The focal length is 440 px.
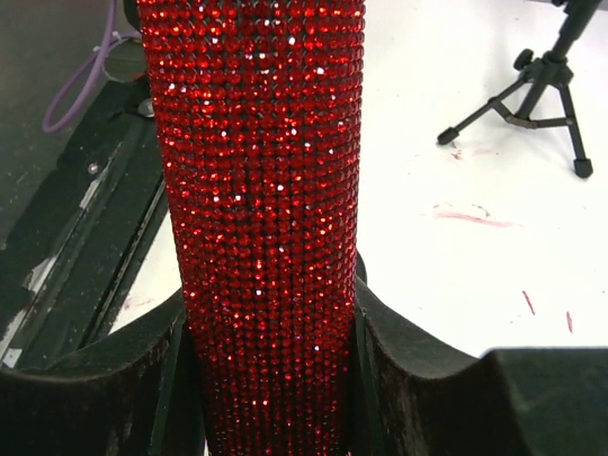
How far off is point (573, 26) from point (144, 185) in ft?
1.441

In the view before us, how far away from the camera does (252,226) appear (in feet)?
0.252

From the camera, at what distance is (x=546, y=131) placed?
0.505 metres

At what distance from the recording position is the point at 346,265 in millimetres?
92

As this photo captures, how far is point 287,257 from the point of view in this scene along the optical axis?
80 mm

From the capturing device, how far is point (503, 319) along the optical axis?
0.398 m

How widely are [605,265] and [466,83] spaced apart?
0.261 meters

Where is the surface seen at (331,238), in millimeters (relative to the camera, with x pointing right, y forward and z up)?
(5, 84, -2)

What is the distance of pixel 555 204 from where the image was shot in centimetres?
45.6

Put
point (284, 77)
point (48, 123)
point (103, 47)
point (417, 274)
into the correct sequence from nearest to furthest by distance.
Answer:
point (284, 77)
point (417, 274)
point (48, 123)
point (103, 47)

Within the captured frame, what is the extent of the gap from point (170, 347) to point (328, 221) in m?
0.039

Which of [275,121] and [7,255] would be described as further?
[7,255]

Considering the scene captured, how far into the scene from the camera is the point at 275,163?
7.3cm

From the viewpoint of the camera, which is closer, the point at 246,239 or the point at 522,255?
the point at 246,239

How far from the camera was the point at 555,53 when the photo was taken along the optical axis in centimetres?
41.0

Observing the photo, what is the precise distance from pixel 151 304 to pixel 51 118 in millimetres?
284

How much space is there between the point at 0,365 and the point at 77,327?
68 millimetres

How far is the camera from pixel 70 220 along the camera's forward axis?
17.72 inches

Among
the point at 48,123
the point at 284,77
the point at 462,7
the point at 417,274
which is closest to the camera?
the point at 284,77

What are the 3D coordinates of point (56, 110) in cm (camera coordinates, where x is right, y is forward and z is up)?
(-30.1, 52.7, 14.3)

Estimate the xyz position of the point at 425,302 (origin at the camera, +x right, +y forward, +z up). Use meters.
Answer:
(0.110, 0.406, -0.068)

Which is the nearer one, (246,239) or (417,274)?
(246,239)

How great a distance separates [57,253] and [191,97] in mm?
429
